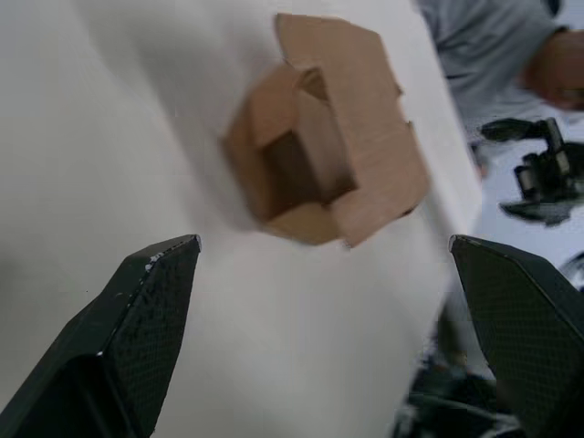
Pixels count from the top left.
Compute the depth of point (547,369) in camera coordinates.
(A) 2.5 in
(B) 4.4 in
(A) 2.5 in
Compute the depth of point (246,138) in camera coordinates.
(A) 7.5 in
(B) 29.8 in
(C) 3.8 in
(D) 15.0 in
(A) 7.5 in
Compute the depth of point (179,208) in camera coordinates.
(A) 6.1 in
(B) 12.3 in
(A) 6.1 in
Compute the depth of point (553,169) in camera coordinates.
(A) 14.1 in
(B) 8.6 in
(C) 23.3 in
(A) 14.1 in
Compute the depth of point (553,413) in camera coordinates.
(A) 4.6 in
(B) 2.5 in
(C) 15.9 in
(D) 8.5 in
(B) 2.5 in
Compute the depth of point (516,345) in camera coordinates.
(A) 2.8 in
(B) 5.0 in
(A) 2.8 in
